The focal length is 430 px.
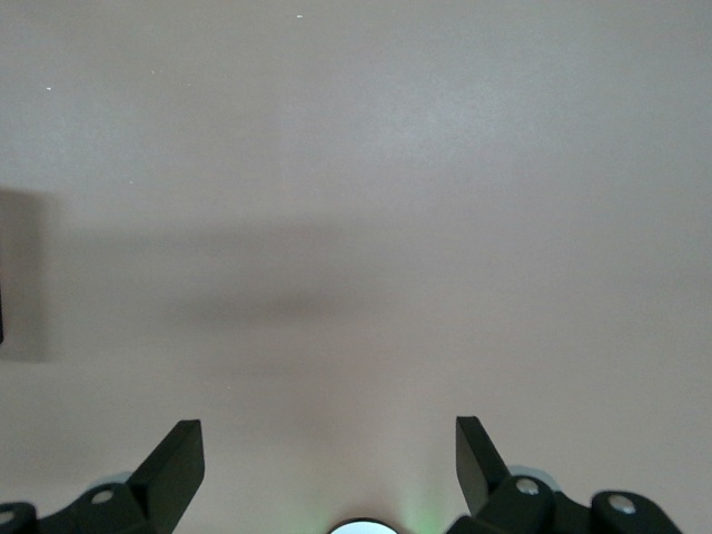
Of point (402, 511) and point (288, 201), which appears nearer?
point (288, 201)

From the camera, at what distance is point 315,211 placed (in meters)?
0.58

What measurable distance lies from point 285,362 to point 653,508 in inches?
22.55

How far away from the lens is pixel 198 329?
626mm

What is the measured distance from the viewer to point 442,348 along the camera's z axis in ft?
2.03

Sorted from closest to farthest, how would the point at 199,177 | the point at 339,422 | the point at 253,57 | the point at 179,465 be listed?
1. the point at 179,465
2. the point at 253,57
3. the point at 199,177
4. the point at 339,422

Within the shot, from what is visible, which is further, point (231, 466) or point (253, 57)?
point (231, 466)

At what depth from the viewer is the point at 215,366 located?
63.9cm

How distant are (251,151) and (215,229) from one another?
0.386 ft

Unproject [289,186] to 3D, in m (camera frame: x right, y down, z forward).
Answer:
(-0.092, -0.109, 0.572)

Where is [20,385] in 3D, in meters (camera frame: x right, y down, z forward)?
(-0.521, 0.180, 0.657)

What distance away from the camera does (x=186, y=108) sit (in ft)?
1.81

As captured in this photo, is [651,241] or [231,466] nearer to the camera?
[651,241]

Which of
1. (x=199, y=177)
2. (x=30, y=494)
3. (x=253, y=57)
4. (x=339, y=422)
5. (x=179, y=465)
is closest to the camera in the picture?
(x=179, y=465)

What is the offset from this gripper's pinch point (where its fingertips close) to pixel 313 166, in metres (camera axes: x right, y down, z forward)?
(-0.049, -0.194, 0.401)

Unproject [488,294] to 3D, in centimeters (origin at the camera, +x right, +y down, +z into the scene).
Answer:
(18.1, 3.6, 59.9)

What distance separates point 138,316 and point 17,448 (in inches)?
12.62

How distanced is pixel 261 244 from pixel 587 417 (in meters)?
0.54

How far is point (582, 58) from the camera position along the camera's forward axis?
524 millimetres

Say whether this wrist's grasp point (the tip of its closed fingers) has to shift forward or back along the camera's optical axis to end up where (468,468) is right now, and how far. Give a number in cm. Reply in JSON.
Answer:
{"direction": "back", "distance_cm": 3.1}

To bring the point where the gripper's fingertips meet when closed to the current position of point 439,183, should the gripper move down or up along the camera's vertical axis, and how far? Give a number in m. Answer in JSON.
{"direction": "up", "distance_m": 0.172}

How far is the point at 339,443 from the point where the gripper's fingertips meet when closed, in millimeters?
543

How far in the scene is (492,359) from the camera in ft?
2.04

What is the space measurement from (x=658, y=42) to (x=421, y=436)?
0.61m

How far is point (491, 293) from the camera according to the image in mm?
598

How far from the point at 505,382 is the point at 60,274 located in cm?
66.3

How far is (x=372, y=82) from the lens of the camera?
538 mm
